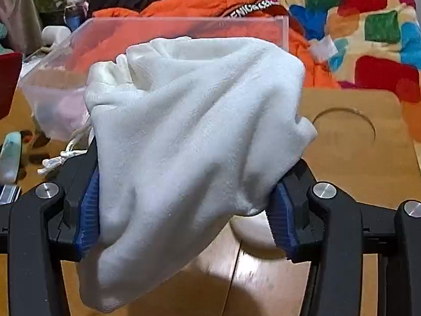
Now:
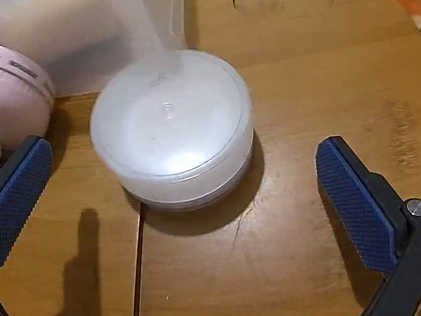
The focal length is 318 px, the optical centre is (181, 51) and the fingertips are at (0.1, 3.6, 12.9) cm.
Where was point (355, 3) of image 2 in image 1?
[386, 146]
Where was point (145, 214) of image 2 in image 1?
[241, 245]
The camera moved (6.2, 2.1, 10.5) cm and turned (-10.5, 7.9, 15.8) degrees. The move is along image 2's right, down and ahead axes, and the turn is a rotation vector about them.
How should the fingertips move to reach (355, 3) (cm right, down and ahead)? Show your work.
In image 1: (386, 146)
Lens distortion: too large to triangulate
Depth by eye ≈ 17.7 cm
Right of the camera ≈ 11.0 cm
Down from the camera ≈ -3.0 cm
From the fingertips = (right, down, depth) − fingertips = (11.0, -3.0, 17.7) − (0.1, 3.6, 12.9) = (10.9, -6.6, 4.8) cm
If I closed now, would that point be between the fingertips? no
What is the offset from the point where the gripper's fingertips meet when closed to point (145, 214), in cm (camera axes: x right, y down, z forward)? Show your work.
In image 1: (241, 245)
Lens distortion: too large to triangulate
Depth by eye ≈ 11.9 cm
Right of the camera ≈ -1.5 cm
Down from the camera ≈ 6.8 cm
From the fingertips = (right, down, depth) − fingertips = (-1.5, 6.8, 11.9) − (0.1, 3.6, 12.9) = (-1.6, 3.2, -1.0) cm
If I closed now, would that point be between the fingertips? no
